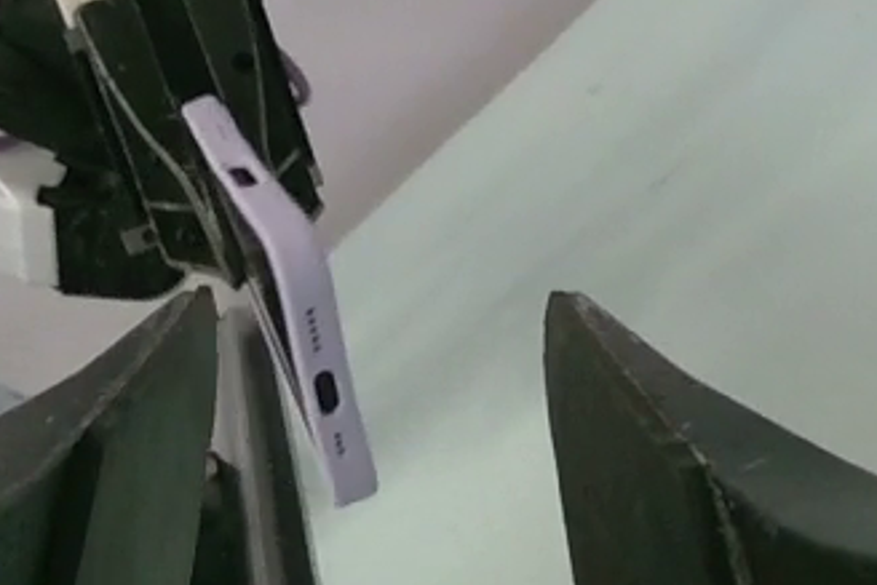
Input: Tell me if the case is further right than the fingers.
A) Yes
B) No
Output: B)
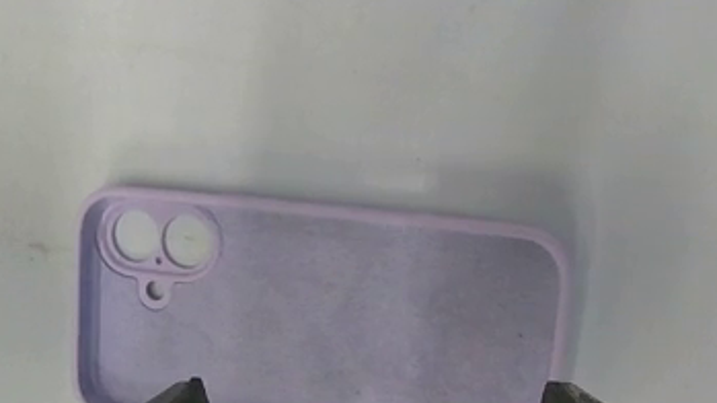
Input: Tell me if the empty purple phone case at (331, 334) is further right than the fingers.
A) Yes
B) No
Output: B)
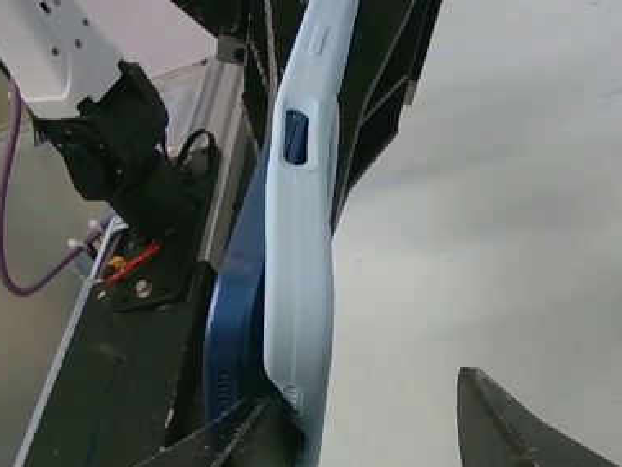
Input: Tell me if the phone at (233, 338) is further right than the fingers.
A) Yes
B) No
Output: B)
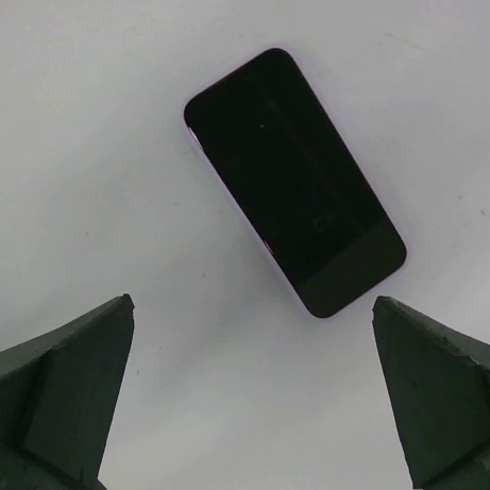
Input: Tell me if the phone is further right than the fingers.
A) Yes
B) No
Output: A)
